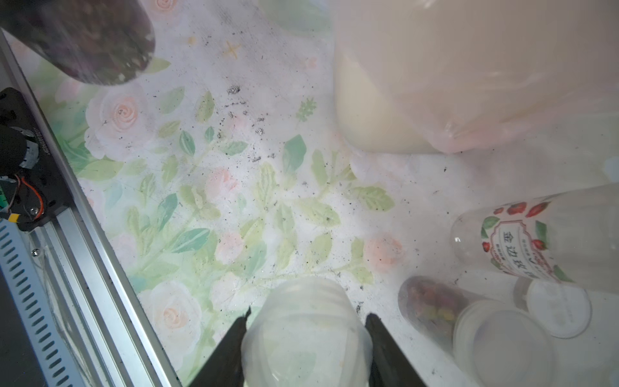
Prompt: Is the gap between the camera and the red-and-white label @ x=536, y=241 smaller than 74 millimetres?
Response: No

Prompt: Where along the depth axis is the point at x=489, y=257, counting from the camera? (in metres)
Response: Somewhere near 0.205 metres.

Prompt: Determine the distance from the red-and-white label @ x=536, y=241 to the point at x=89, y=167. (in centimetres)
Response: Close to 49.4 centimetres.

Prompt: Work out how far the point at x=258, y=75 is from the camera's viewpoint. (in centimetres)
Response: Looks like 30.4 centimetres.

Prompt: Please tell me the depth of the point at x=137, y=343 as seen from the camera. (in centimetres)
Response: Approximately 26.7 centimetres.

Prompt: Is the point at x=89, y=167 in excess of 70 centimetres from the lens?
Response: No

